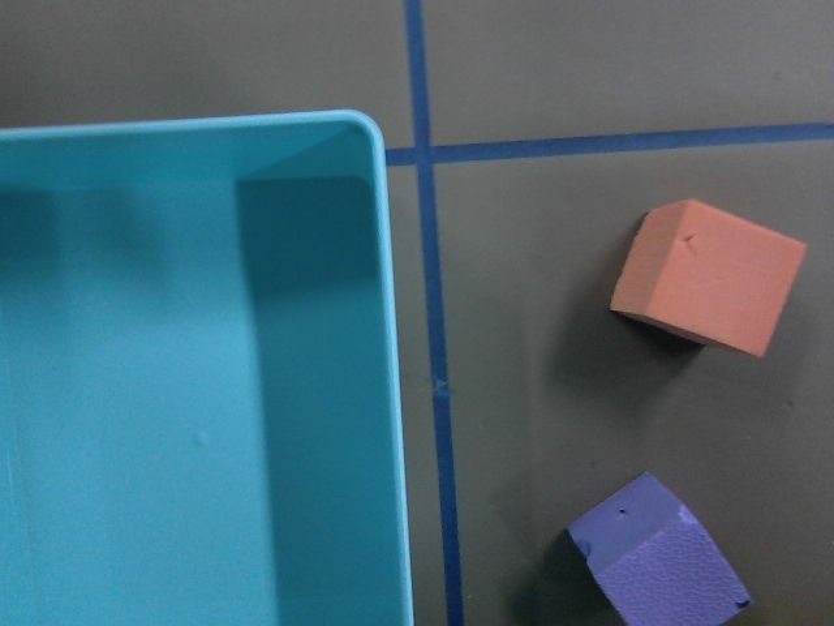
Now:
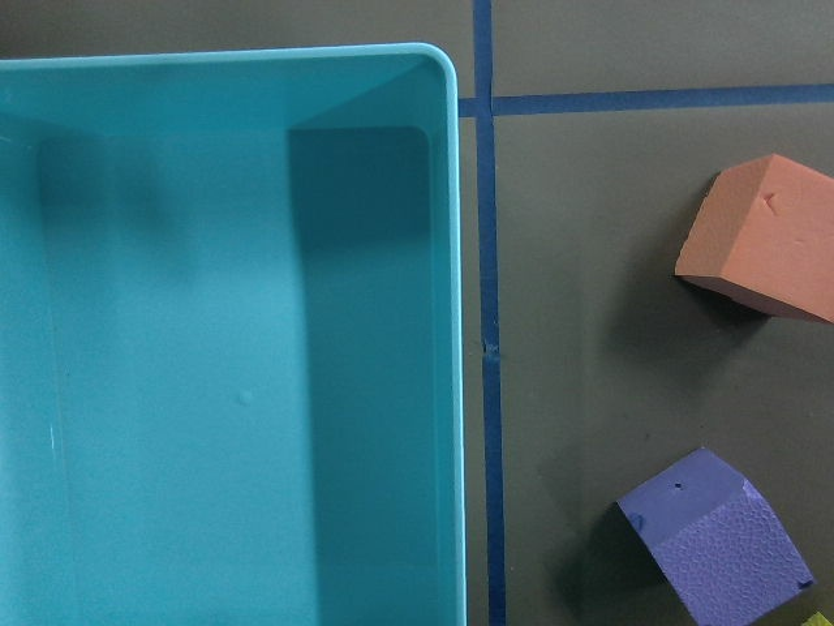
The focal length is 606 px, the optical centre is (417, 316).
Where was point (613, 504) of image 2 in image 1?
[563, 530]
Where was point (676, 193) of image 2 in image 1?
[610, 232]
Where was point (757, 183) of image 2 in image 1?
[676, 226]
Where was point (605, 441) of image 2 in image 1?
[552, 470]
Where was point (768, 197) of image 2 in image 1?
[686, 239]
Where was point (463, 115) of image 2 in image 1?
[403, 164]
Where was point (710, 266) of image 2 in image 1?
[638, 304]
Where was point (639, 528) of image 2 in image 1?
[587, 554]
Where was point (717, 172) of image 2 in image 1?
[646, 212]
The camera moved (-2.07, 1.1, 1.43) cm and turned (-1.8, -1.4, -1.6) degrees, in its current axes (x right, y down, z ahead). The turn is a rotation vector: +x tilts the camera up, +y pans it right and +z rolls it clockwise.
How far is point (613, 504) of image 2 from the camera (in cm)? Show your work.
Match in image 1: (563, 530)
Lens distortion: small
Without the rotation = (563, 530) rotated by (1.8, 1.4, 1.6) degrees = (571, 514)
Disparity in x = 571 - 613 = -42 px
Pixels from centre = 571 - 417 = 154 px
Depth = (focal length * move right - pixels from centre * move ahead) / disparity = (606 * (-2.07) - 154 * 1.43) / (-42) = (-1254.42 - 220.22) / (-42) = -1474.64 / (-42) = 35.1 cm
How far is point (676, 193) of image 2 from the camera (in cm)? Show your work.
Match in image 1: (610, 232)
Lens distortion: small
Without the rotation = (610, 232) rotated by (1.8, 1.4, 1.6) degrees = (630, 217)
Disparity in x = 630 - 676 = -46 px
Pixels from centre = 630 - 417 = 213 px
Depth = (focal length * move right - pixels from centre * move ahead) / disparity = (606 * (-2.07) - 213 * 1.43) / (-46) = (-1254.42 - 304.59) / (-46) = -1559.01 / (-46) = 33.9 cm
